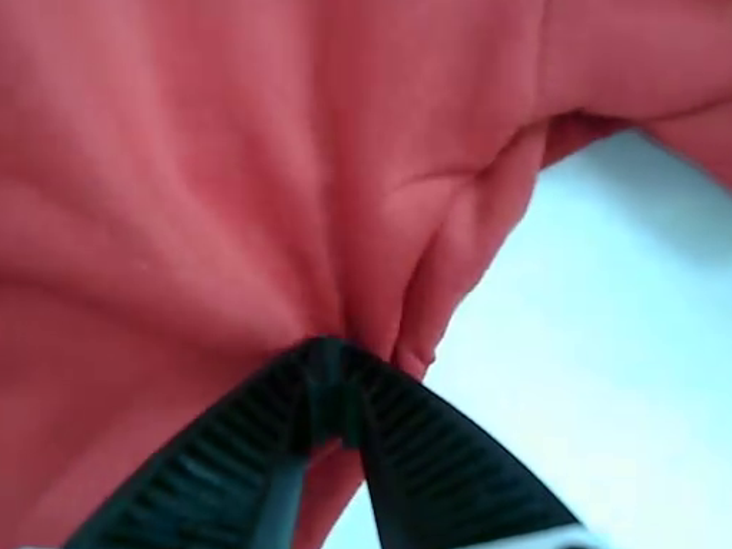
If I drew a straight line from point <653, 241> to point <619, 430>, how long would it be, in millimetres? Approximately 43 millimetres
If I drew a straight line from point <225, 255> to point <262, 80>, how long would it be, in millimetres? Approximately 33 millimetres
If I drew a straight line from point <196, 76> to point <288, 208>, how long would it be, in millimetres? Approximately 27 millimetres
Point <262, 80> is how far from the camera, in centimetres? Approximately 11.0 centimetres
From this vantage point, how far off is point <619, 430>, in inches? Approximately 5.4 inches
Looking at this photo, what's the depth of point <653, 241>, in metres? Approximately 0.119 metres
